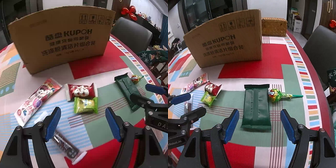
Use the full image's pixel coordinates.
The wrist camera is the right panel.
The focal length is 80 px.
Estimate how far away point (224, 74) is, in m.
0.205
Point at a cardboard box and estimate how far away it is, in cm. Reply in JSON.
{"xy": [227, 42], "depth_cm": 16.6}
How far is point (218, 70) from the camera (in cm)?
21.6
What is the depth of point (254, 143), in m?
0.115
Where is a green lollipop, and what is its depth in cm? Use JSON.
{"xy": [275, 96], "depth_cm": 14.0}
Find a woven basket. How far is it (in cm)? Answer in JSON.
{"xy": [274, 26], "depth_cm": 30.2}
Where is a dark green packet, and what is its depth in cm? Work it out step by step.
Pixel: (256, 107)
Endpoints: (243, 107), (269, 107)
Apparent size = 269 - 243 = 26 px
Real size ≈ 4.7 cm
Depth = focal length * real size / apparent size = 80 * 4.7 / 26 = 14.5 cm
